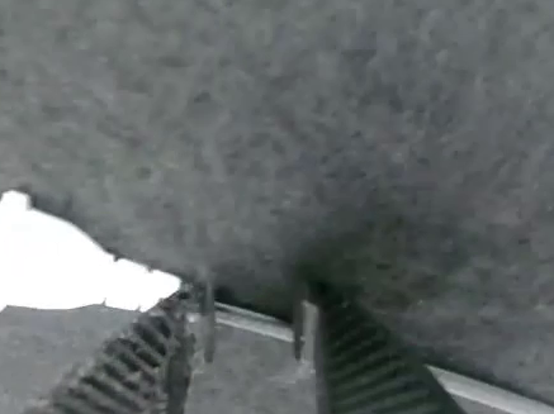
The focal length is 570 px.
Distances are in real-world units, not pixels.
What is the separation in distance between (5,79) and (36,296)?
0.164 feet

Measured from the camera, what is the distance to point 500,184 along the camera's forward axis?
0.321ft

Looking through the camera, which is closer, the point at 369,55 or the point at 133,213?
the point at 369,55

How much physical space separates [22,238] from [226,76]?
0.055 m

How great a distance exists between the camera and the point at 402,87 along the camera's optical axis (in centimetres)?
9.0

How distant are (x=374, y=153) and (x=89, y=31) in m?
0.050

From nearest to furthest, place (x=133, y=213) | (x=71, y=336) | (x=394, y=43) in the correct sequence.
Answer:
1. (x=394, y=43)
2. (x=133, y=213)
3. (x=71, y=336)

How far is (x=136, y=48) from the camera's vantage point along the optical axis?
9.0 cm

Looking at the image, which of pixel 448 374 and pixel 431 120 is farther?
pixel 448 374

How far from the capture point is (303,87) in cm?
9.1

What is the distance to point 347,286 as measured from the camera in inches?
4.57

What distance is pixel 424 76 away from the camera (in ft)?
0.289

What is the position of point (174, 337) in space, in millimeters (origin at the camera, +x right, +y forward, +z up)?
(-19, 106, -24)

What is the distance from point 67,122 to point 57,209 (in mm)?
21

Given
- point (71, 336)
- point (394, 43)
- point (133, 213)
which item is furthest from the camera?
point (71, 336)

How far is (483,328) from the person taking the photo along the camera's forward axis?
4.68 inches

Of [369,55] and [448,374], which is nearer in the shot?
[369,55]

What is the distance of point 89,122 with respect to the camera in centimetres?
9.9

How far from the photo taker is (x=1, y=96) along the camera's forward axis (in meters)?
0.098

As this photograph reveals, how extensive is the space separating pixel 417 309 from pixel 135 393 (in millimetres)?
58

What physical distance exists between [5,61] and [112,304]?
56mm

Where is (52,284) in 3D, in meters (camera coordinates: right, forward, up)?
(-0.048, 0.121, -0.017)

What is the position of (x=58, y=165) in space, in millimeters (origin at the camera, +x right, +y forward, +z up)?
(-40, 105, 8)
